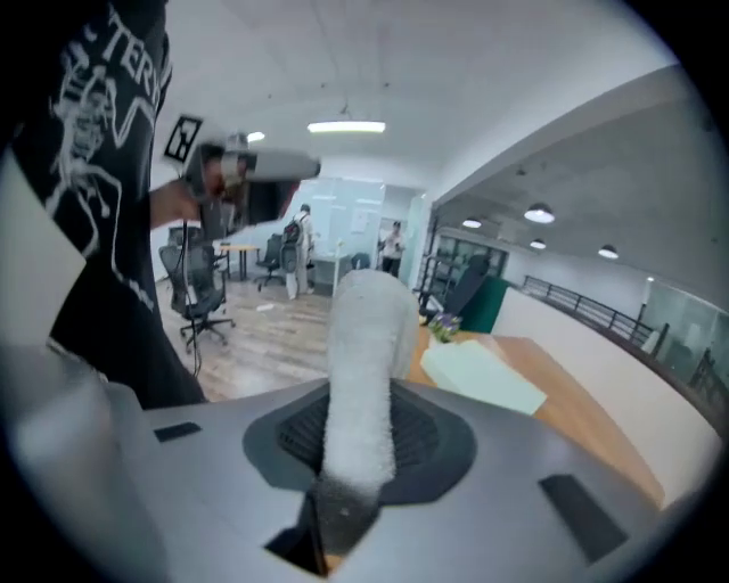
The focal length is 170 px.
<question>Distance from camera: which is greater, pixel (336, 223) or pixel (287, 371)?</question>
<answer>pixel (336, 223)</answer>
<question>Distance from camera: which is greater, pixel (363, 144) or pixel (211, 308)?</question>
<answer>pixel (363, 144)</answer>
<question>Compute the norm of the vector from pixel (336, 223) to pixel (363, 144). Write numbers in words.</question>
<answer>one hundred eighty-two centimetres</answer>
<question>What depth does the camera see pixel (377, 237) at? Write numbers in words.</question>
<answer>three hundred sixty-nine centimetres</answer>
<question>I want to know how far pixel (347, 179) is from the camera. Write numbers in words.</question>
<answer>three hundred twenty-six centimetres</answer>
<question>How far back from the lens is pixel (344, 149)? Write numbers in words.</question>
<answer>three hundred centimetres</answer>
